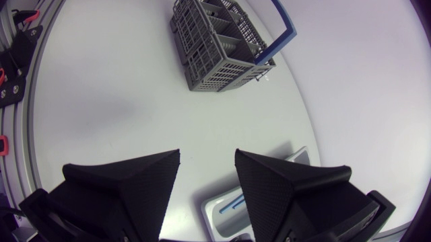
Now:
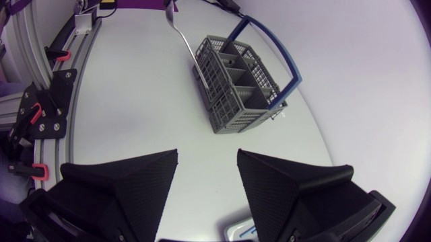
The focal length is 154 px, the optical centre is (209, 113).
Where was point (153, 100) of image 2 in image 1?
[121, 53]
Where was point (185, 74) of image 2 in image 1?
[161, 26]
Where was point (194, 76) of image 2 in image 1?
[171, 29]
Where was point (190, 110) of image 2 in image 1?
[164, 64]
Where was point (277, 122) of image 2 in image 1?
[260, 85]
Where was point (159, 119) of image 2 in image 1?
[126, 73]
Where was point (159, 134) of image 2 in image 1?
[125, 90]
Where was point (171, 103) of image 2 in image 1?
[142, 55]
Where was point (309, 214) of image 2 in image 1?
on the gripper
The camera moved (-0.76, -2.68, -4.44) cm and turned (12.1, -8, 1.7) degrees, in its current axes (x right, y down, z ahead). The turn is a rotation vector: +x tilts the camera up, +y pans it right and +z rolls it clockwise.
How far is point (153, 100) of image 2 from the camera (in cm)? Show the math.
In image 1: (121, 53)
Lens distortion: too large to triangulate
Depth by eye ≈ 32.7 cm
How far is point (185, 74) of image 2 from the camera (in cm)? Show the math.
In image 1: (161, 26)
Lens distortion: too large to triangulate
Depth by eye ≈ 40.8 cm
